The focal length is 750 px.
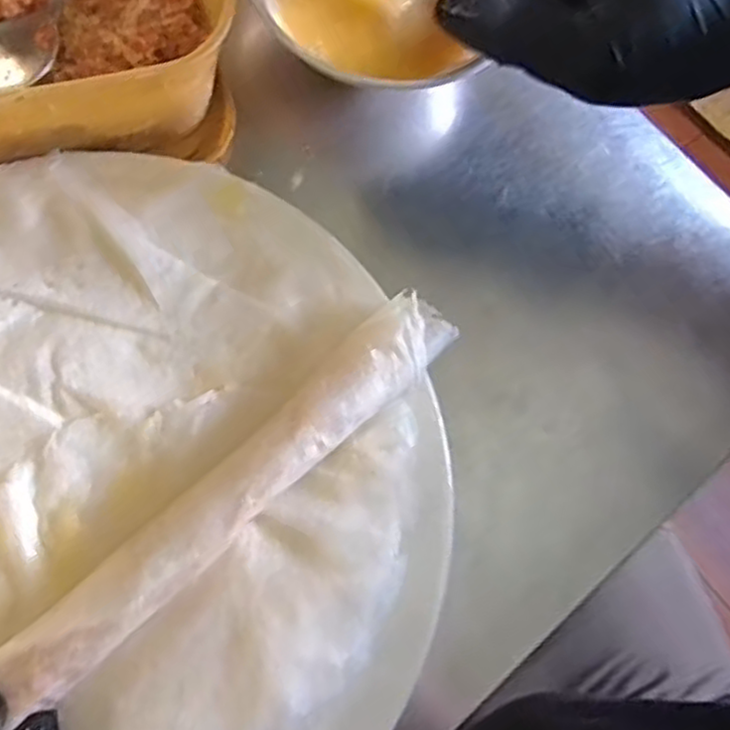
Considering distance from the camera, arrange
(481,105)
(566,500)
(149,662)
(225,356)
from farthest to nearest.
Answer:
(481,105) > (566,500) > (225,356) > (149,662)

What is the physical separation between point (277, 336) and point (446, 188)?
0.116m

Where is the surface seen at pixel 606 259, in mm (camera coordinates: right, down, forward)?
(105, -48, 349)

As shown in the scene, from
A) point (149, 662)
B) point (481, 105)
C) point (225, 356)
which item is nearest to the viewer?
point (149, 662)

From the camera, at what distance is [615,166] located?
359 millimetres

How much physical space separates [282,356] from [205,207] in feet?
0.218

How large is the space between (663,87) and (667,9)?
2.8 cm

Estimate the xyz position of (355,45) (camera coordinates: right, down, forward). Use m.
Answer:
(-0.004, -0.146, 0.331)

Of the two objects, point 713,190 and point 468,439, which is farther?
point 713,190

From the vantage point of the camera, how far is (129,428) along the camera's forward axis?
0.861 feet

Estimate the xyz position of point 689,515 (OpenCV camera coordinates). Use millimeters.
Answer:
(450, 205, 1185)

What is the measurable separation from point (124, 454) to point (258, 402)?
0.051 m

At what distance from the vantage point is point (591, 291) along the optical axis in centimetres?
34.4

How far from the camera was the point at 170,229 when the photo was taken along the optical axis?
0.278 meters

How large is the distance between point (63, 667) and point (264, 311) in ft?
0.446

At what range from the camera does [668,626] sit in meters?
0.529

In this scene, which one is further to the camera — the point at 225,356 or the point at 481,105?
the point at 481,105

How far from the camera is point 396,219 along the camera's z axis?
1.115 ft

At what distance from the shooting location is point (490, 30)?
0.838ft

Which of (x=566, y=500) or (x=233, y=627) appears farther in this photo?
(x=566, y=500)

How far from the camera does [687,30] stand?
244 millimetres

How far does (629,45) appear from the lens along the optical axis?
24.4 cm

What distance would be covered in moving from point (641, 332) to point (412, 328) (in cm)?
12.2
